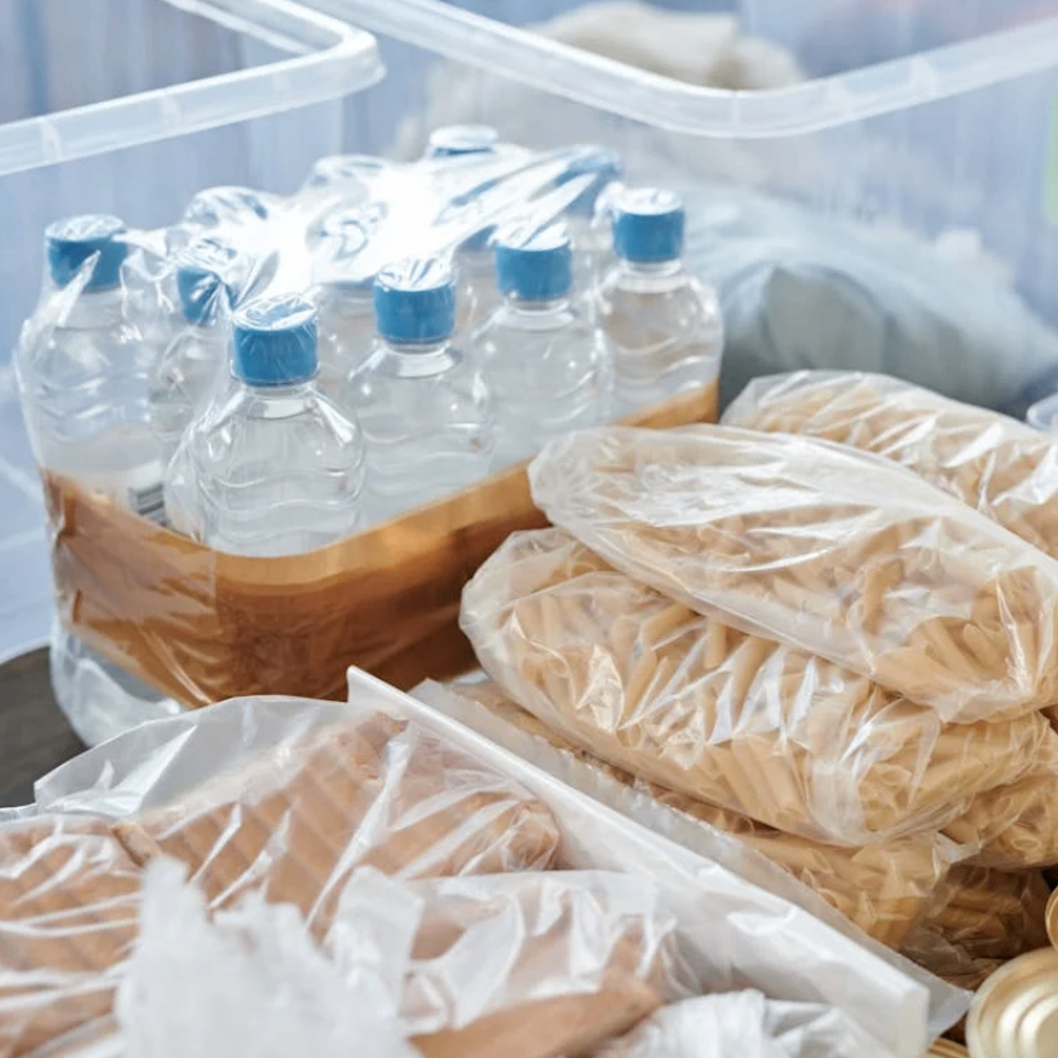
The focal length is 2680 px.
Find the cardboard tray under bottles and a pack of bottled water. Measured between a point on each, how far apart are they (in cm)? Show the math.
Cardboard tray under bottles: at (288, 597), depth ≈ 111.1 cm
Pack of bottled water: at (354, 342), depth ≈ 120.3 cm
Difference across the image ≈ 11.3 cm
Depth difference = 120.3 - 111.1 = 9.2 cm
Distance = √(difference across the image² + depth difference²) = √(11.3² + 9.2²) = 14.6 cm
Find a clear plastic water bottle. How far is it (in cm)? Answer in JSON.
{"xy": [90, 371], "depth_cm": 122.6}
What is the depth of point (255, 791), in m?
1.008
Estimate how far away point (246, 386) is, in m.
1.102
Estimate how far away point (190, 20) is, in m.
1.425
